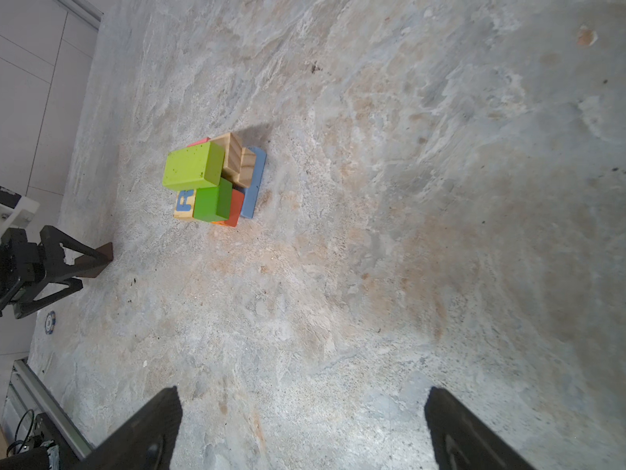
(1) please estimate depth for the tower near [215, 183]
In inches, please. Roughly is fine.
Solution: Measured from the camera, the tower near [215, 183] is 8 in away.
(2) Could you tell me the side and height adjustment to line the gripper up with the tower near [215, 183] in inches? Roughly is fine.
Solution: Aligning the claw with the tower near [215, 183] in the gripper's own frame takes 3 in left and 2 in up.
